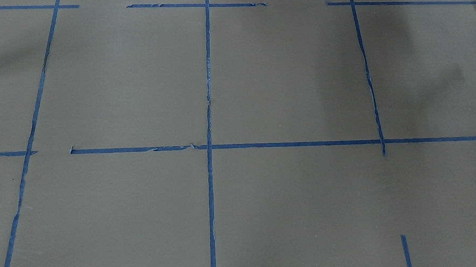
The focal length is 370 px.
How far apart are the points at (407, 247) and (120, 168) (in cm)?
62.5
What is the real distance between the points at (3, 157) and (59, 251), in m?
0.25
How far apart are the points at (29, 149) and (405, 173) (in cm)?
83.2
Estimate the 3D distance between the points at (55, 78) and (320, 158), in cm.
65.0
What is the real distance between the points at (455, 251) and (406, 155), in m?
0.21
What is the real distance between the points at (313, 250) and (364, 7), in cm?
64.8
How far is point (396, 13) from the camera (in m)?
1.01
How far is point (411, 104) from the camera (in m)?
0.90
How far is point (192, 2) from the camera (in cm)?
99.5
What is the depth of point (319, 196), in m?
0.80
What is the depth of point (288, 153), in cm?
83.5
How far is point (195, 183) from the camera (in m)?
0.80
